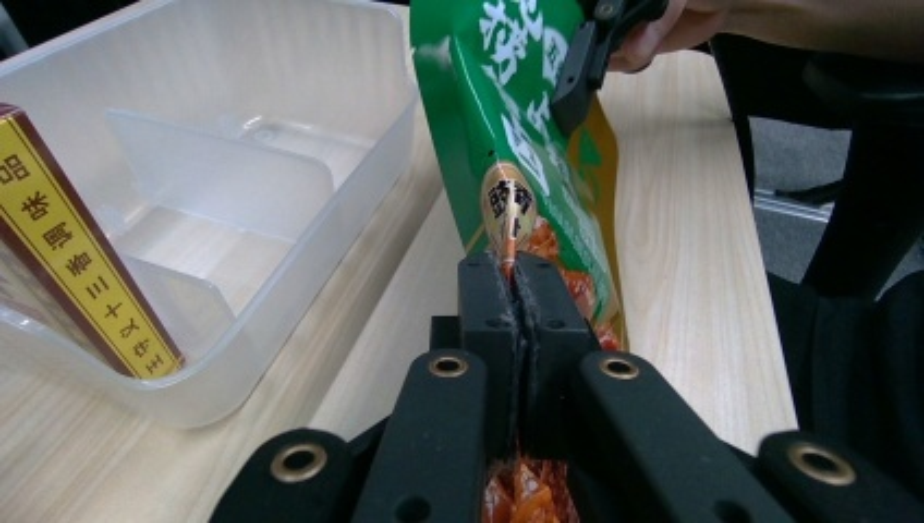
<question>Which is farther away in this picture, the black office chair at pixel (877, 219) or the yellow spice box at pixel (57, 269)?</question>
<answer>the black office chair</answer>
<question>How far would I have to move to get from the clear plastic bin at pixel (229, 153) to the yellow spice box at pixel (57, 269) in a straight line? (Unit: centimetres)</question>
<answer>10.1 centimeters</answer>
